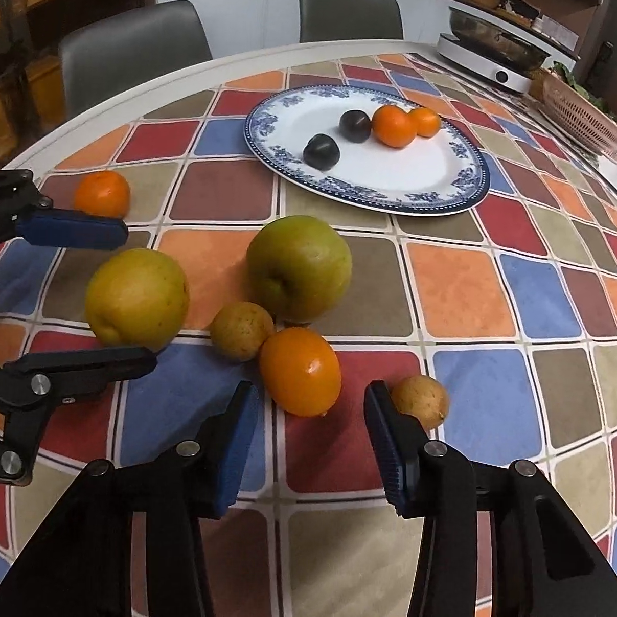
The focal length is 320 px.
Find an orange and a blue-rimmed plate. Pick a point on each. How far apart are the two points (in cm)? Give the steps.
Orange: pixel (299, 364), depth ≈ 11.6 cm
Blue-rimmed plate: pixel (438, 175), depth ≈ 23.1 cm
Difference across the image ≈ 17.0 cm
Depth difference = 23.1 − 11.6 = 11.5 cm
Distance = √(difference across the image² + depth difference²) = √(17.0² + 11.5²) = 20.5 cm
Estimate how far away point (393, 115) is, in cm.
22.5
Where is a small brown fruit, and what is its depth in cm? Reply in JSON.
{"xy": [421, 396], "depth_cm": 12.1}
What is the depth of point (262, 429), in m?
0.129
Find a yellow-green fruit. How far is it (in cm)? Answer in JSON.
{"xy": [137, 297], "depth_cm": 10.9}
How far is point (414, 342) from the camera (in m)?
0.157
